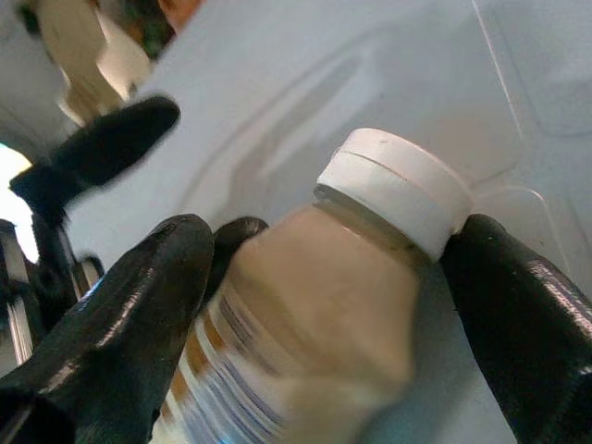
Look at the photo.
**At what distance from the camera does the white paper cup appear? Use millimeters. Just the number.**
no white paper cup in this image

